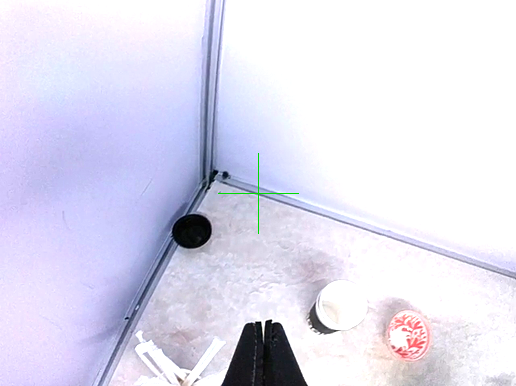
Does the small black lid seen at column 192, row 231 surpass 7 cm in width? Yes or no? Yes
